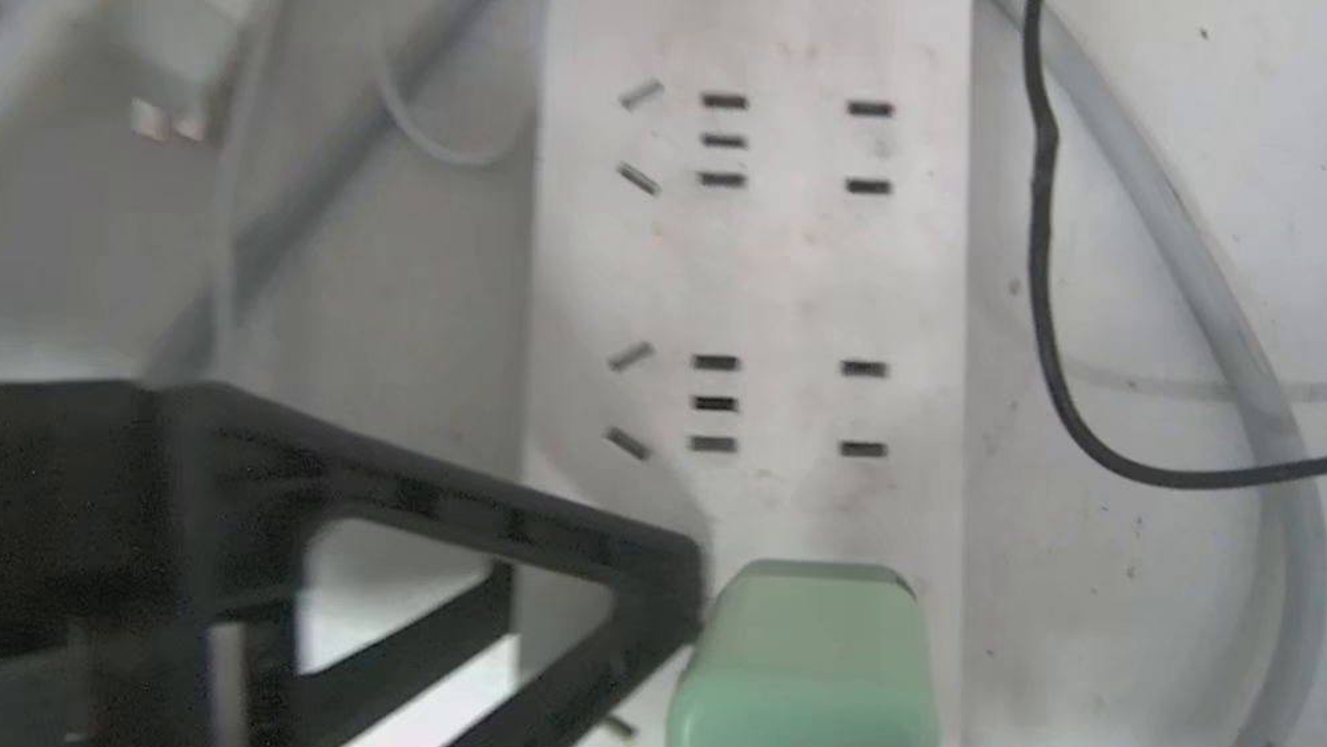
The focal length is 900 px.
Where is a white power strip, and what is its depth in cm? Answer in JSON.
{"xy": [756, 84], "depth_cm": 15.8}
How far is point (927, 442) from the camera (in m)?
0.15
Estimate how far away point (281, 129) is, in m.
0.20
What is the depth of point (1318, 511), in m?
0.17
